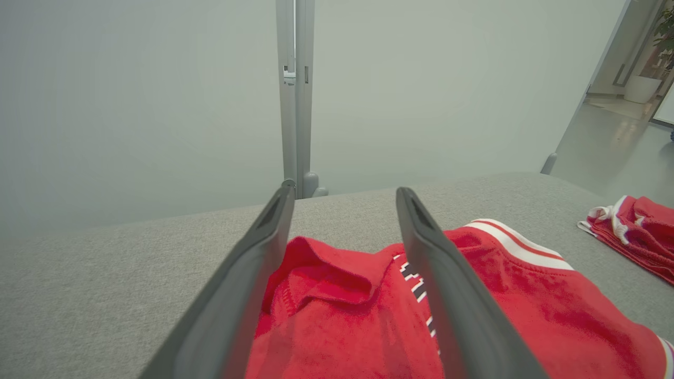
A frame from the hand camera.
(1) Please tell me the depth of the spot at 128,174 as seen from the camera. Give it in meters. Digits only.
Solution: 0.516
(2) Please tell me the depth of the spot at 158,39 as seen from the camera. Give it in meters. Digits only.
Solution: 0.427
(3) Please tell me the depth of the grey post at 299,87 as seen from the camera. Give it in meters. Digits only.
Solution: 0.559
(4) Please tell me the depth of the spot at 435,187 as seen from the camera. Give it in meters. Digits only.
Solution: 0.413
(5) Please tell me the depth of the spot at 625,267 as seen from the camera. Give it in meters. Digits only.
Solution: 0.269
